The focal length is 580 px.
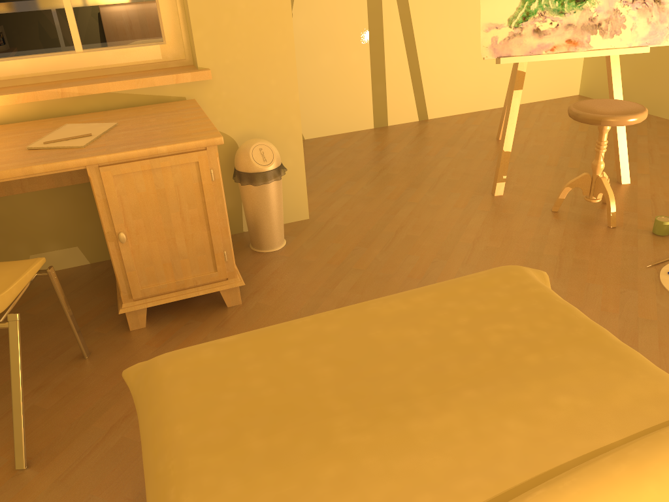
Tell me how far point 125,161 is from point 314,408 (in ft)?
4.00

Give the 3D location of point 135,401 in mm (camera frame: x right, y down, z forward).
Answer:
(-480, 362, 1399)

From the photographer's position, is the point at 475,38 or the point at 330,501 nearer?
the point at 330,501

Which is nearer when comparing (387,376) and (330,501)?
(330,501)

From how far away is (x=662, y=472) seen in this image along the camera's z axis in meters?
0.97

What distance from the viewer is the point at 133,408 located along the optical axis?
1.89 m

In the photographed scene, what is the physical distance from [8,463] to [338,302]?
4.13ft

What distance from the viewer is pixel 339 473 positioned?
1088 mm

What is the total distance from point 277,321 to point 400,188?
147 centimetres

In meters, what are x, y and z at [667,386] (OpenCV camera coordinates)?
(0.71, 0.29, 1.24)

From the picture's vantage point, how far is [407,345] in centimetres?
142

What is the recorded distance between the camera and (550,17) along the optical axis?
2963 mm

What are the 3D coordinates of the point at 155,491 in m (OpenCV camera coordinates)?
(-0.34, 0.46, 1.12)

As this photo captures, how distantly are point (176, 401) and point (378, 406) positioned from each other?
0.45 metres

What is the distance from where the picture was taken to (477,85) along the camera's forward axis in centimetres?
476

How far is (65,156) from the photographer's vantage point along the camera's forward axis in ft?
6.44

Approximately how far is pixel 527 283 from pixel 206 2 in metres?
1.83

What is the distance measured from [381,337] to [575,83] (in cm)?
450

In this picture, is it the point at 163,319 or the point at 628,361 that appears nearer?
the point at 628,361

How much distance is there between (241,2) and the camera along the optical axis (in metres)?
2.56

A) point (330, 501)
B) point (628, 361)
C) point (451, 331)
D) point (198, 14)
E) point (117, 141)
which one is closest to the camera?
point (330, 501)

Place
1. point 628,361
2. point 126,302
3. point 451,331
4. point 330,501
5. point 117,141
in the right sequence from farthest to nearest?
1. point 126,302
2. point 117,141
3. point 451,331
4. point 628,361
5. point 330,501

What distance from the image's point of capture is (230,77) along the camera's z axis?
8.79 ft
